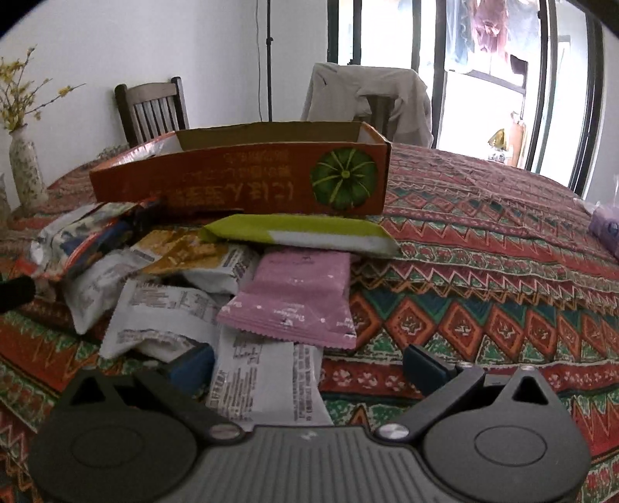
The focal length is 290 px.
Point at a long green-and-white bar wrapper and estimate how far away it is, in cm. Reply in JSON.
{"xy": [300, 234], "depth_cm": 19.4}
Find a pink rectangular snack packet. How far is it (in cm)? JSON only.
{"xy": [296, 300], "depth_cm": 16.5}
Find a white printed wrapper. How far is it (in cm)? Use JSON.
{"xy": [267, 381], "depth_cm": 13.0}
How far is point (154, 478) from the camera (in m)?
0.037
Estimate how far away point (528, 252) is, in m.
0.247
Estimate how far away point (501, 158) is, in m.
2.907
